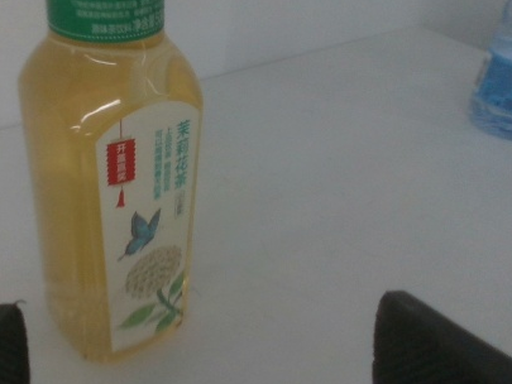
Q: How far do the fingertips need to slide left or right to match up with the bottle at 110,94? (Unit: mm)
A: Left by 27 mm.
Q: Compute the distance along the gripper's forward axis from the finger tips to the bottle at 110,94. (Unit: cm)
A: 8.8 cm.
